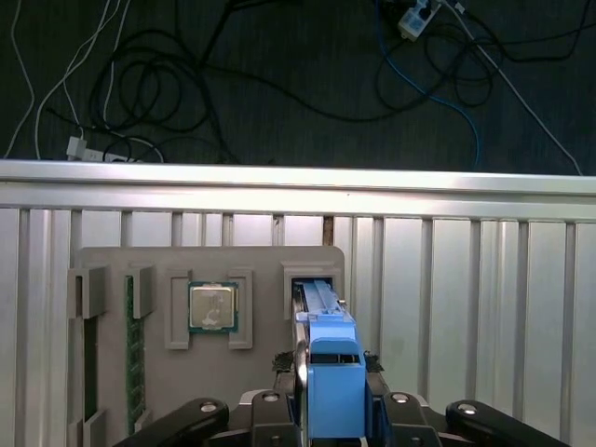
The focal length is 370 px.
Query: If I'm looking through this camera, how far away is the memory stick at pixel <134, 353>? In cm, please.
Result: Around 26.5 centimeters.
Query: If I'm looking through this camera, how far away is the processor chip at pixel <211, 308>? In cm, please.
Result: Around 27.0 centimeters.
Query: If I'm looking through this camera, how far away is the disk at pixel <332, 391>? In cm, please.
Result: Around 12.8 centimeters.
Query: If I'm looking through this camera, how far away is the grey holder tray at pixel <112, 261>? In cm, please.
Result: Around 28.0 centimeters.
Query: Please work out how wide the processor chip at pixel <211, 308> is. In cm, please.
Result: Around 3.5 centimeters.
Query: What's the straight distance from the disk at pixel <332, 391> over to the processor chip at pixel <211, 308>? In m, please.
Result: Around 0.161 meters.
